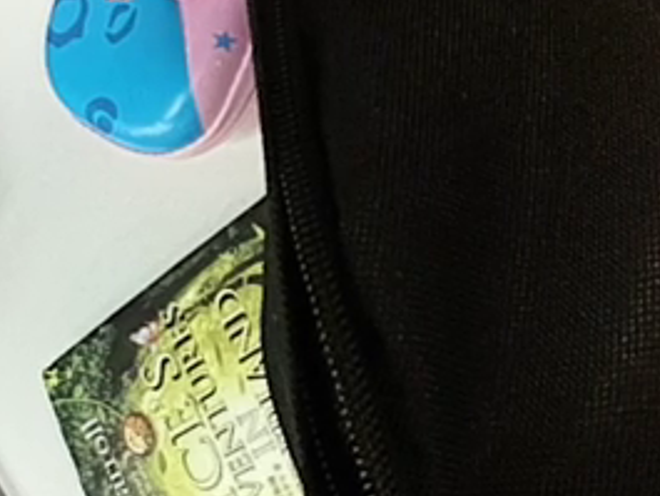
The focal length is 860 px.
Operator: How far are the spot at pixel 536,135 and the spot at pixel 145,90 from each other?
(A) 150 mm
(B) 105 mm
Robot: A
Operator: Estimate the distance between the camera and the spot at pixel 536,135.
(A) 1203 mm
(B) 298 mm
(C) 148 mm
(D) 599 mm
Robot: C
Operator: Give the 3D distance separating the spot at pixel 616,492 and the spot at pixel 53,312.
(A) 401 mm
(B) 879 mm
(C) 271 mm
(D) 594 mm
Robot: C
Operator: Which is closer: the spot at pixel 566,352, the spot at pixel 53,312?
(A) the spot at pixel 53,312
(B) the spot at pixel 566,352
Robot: B
